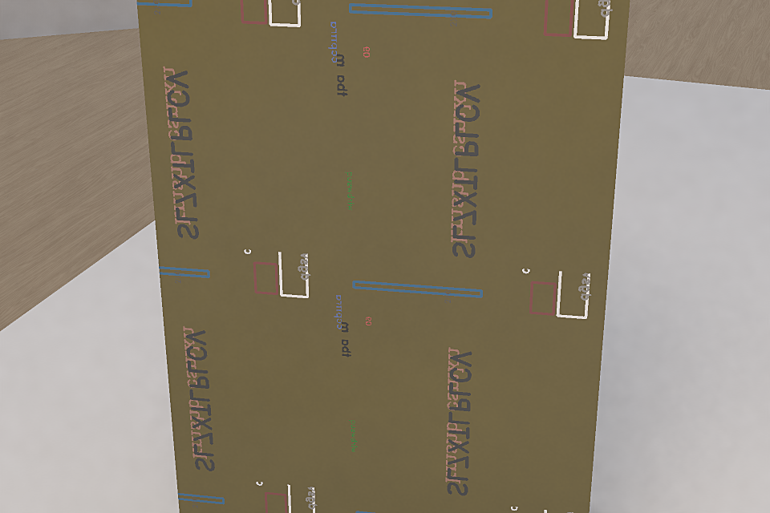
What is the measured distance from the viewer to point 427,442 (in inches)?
11.01

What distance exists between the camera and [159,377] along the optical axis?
1.378 ft

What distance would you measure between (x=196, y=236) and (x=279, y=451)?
5.5cm

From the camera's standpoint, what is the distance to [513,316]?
263 millimetres

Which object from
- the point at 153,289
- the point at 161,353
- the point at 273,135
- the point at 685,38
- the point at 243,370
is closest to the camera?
the point at 273,135

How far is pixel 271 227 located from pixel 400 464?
63 mm

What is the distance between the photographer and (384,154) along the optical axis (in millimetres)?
253

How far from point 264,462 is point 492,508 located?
5.3 centimetres

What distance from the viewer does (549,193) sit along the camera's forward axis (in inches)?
9.88

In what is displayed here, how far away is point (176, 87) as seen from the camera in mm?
255

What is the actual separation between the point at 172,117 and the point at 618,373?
0.706 ft

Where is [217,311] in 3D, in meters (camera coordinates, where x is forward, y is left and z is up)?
(0.275, 0.037, -0.012)

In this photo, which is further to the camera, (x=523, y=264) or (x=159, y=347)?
(x=159, y=347)

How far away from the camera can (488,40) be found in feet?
0.788

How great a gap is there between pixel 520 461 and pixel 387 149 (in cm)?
7.7

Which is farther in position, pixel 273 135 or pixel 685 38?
pixel 685 38

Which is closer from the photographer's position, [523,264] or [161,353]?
[523,264]

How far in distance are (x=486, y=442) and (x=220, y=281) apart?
6.8 centimetres

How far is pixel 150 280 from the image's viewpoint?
0.489m

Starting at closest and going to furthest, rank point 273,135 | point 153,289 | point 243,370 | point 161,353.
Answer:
point 273,135 → point 243,370 → point 161,353 → point 153,289

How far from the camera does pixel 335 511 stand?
292 mm

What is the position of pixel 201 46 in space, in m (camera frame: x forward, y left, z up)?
(0.250, 0.036, 0.042)

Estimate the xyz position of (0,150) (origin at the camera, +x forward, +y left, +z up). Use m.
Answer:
(2.414, 0.738, 0.204)
